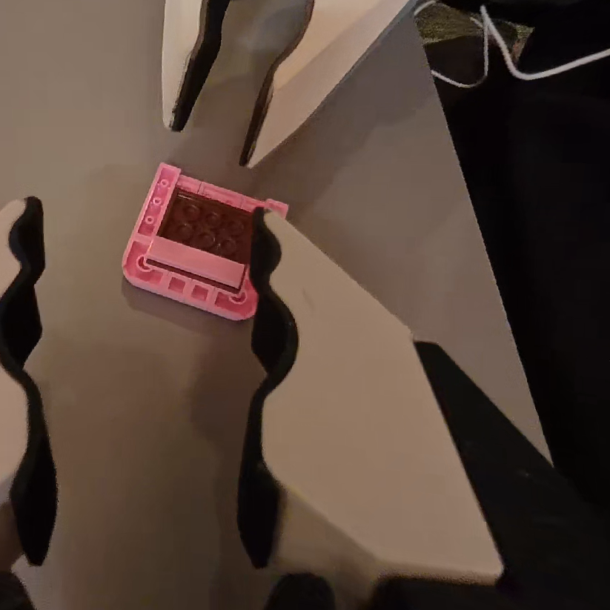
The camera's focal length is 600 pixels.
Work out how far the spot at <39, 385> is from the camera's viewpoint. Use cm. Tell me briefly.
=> Somewhere near 17.3 cm.
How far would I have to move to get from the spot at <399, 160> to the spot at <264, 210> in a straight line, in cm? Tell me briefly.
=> About 12.1 cm.
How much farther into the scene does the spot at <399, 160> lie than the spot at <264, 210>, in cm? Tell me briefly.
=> Depth difference is 10.6 cm.
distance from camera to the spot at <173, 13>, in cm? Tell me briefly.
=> Looks like 15.6 cm.
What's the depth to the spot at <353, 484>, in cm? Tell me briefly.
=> Maybe 7.6 cm.
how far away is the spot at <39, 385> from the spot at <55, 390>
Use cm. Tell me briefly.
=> It comes to 0.5 cm.
